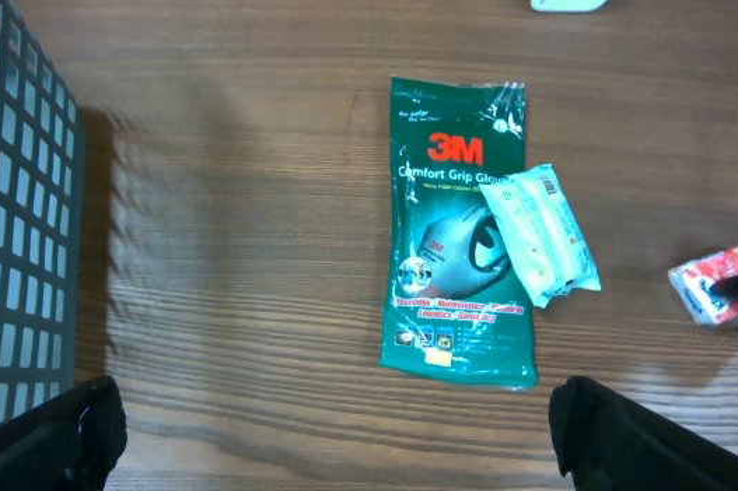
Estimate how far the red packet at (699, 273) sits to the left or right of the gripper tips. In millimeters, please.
right: 321
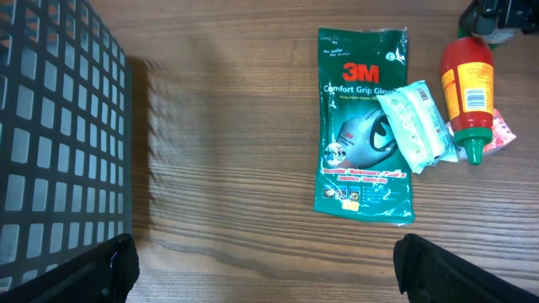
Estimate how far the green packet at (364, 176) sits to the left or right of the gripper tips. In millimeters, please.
right: 136
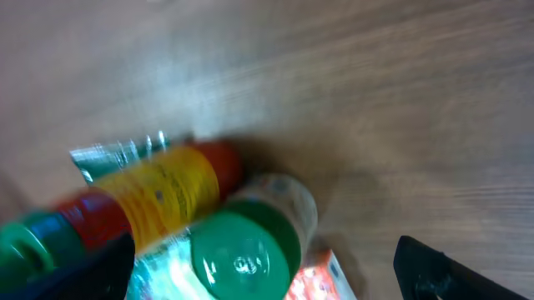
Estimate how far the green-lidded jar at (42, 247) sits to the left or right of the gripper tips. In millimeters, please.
left: 85
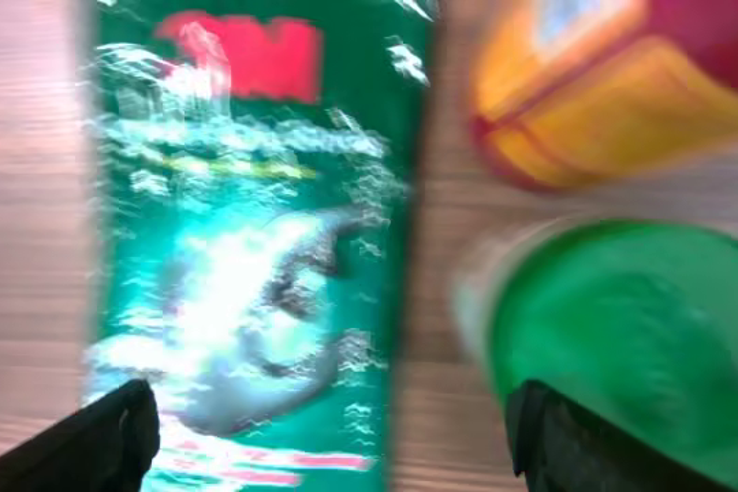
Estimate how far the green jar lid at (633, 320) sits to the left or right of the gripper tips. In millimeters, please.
right: 65
